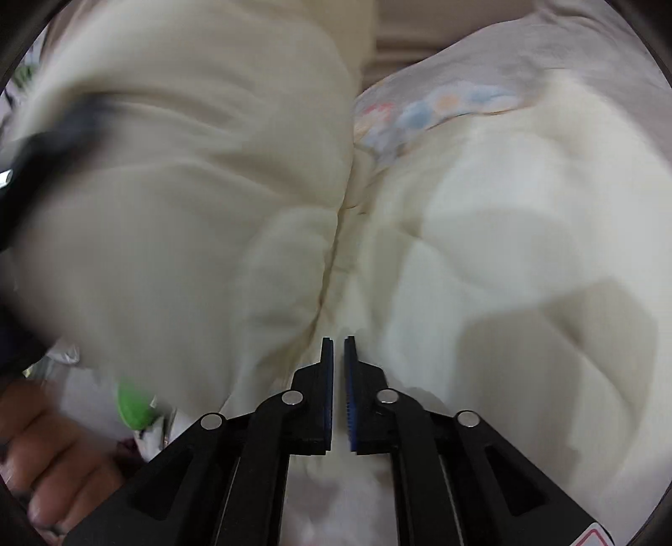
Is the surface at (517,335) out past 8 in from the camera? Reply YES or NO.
NO.
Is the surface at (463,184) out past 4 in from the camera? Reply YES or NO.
YES.
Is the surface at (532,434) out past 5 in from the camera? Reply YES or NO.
NO.
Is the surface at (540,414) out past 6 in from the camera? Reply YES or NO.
NO.
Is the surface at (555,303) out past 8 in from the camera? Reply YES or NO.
NO.
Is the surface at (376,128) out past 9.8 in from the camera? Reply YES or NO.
YES.
